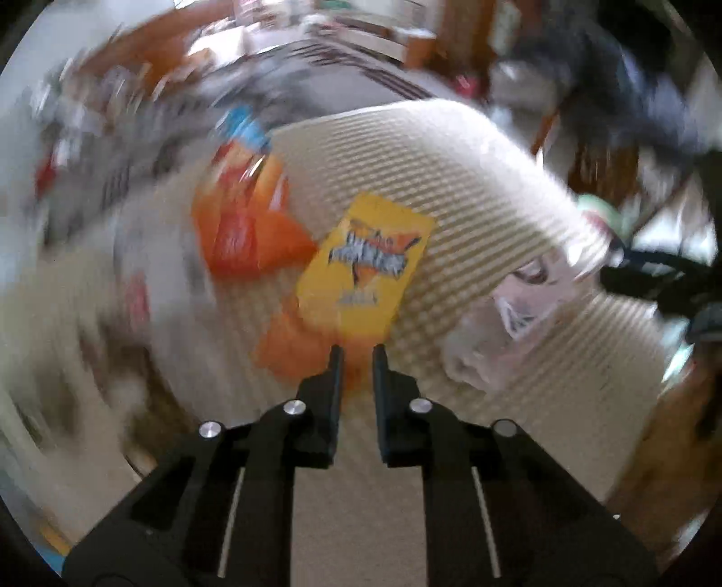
The distance between the lens and the orange wrapper at (293, 352) is 13.2 centimeters.
The distance between the lens and the yellow box at (365, 267) is 15.5 centimeters.
The distance between the lens and pixel (423, 188) is 23.1 centimeters.
The distance between the lens and pixel (389, 468) is 13.7 centimeters.
The distance between the lens and pixel (525, 182) is 25.0 centimeters.
The distance between the lens and pixel (540, 149) is 52.9 centimeters.
Of pixel (216, 117) and pixel (427, 236), the one sitting further away is pixel (216, 117).
The depth of pixel (566, 319) is 18.4 centimeters.
